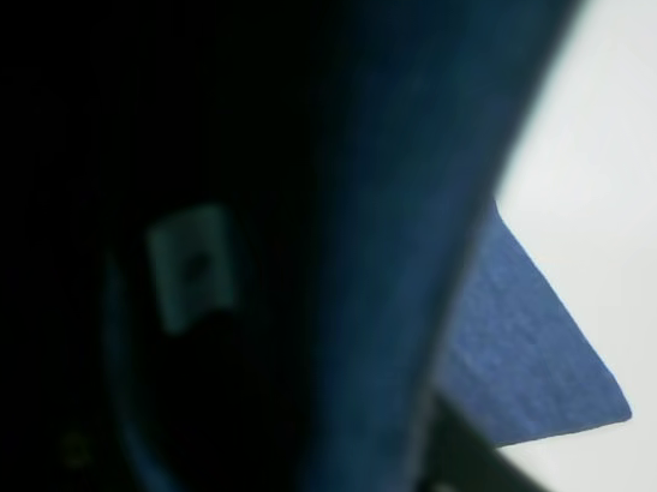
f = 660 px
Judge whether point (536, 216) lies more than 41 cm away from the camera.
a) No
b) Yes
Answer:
a)
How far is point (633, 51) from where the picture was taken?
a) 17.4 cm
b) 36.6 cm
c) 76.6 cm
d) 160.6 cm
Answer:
b)
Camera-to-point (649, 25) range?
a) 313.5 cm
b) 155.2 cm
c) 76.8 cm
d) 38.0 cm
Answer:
d)
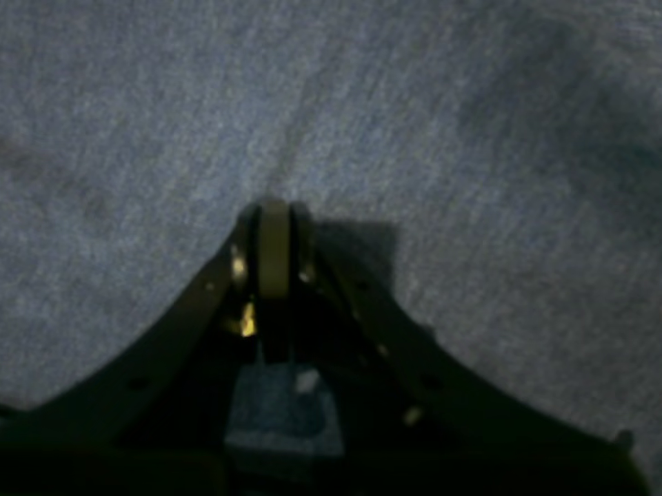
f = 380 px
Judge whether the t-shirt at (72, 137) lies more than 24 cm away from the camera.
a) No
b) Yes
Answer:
a)
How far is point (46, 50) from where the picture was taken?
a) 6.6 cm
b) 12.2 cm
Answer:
b)
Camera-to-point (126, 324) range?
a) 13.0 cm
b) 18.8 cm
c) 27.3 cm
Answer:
a)
